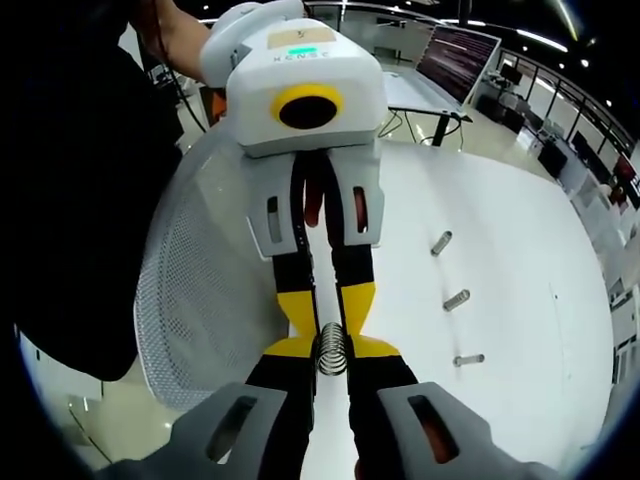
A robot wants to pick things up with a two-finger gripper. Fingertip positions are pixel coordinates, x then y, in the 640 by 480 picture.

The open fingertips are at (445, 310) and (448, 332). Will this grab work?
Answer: No

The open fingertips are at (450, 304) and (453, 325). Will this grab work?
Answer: No

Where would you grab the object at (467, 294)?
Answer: [[440, 298], [469, 304]]

